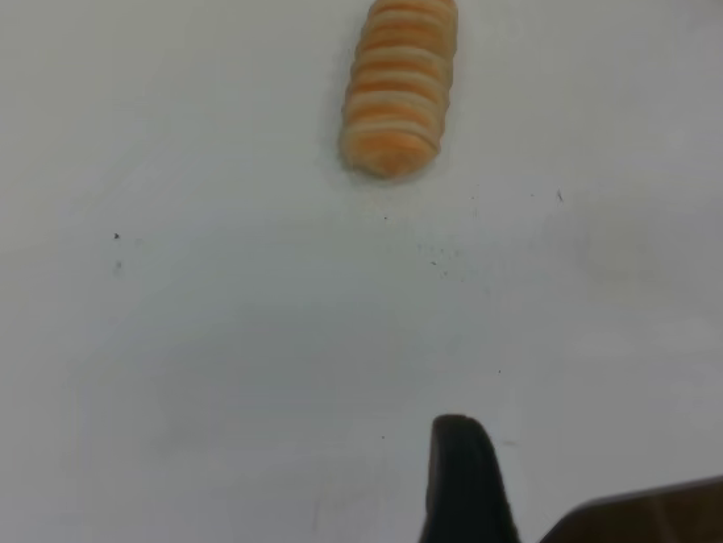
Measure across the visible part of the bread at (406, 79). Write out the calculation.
Real size ~ 6.2 cm
Opposite edges: (352, 69), (448, 88)
Size in the image = sqrt((448 - 352)**2 + (88 - 69)**2) = 98 px
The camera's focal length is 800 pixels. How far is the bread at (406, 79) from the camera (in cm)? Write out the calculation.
Depth = focal length * real size / size in the image = 800 * 6.2 / 98 = 50.6 cm
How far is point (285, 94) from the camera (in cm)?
54.0
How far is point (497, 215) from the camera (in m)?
0.492
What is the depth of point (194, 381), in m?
0.450
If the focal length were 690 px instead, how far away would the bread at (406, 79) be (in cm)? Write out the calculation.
Depth = focal length * real size / size in the image = 690 * 6.2 / 98 = 43.7 cm
